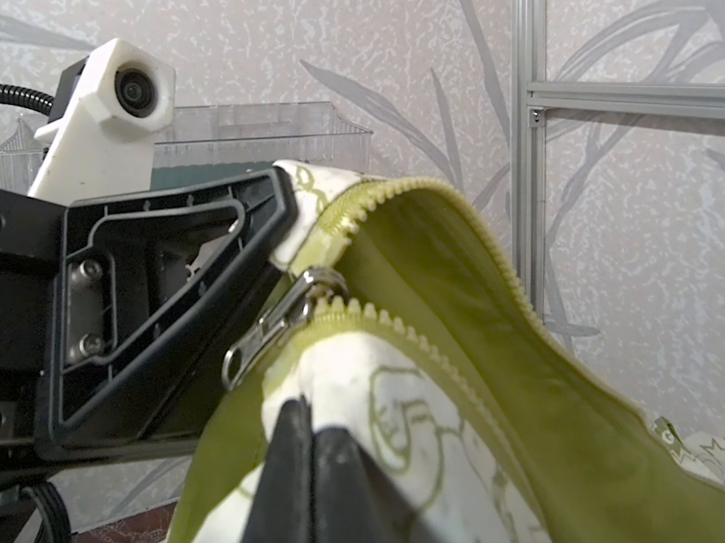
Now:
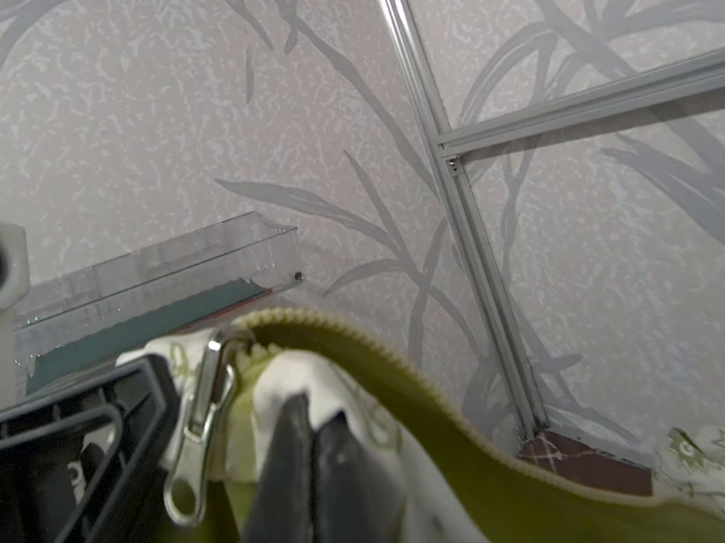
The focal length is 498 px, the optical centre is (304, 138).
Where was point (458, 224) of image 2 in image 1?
[521, 174]
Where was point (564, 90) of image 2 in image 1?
[690, 77]
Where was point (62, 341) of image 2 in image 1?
hidden
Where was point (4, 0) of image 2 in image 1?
out of view
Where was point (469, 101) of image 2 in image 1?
[578, 57]
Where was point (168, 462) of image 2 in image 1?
moved
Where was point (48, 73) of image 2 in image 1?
out of view
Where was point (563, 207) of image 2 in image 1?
[638, 193]
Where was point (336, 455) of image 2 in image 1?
on the gripper
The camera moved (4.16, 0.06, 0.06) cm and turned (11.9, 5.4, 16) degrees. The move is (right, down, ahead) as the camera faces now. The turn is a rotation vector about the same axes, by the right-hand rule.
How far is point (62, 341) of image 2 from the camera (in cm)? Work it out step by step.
Match in image 1: hidden, so can't triangulate
Depth by eye ≈ 47.7 cm
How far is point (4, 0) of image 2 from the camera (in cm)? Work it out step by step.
Match in image 1: out of view, so can't triangulate
Depth by eye ≈ 55.4 cm
